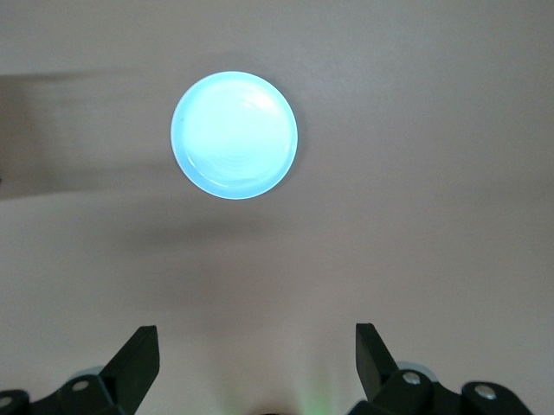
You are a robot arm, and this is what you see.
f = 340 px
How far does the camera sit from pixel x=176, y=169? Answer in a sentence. It's 51.9 cm away.
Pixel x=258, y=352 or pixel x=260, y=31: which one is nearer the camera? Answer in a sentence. Pixel x=260, y=31 is closer to the camera.
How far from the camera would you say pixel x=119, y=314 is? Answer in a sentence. I'd estimate 58.4 cm.
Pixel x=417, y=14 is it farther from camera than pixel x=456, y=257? no
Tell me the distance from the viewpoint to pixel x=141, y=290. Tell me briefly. About 57.3 cm.
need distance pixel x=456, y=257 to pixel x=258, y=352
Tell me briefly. 39.2 cm
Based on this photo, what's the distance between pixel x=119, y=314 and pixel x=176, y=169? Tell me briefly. Somewhere around 28.2 cm.
